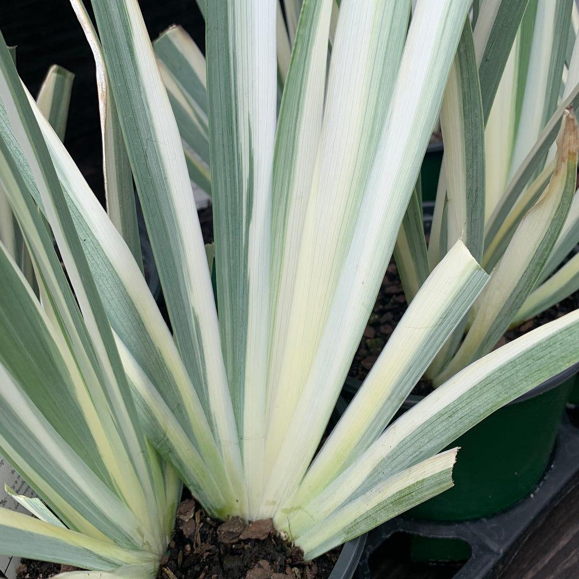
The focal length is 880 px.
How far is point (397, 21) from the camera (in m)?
0.43
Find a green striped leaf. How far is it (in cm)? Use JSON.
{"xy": [134, 307], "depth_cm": 47.9}
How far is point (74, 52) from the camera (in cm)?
76.2
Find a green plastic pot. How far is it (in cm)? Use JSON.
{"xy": [431, 171], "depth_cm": 80.7}
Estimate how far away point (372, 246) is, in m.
0.45
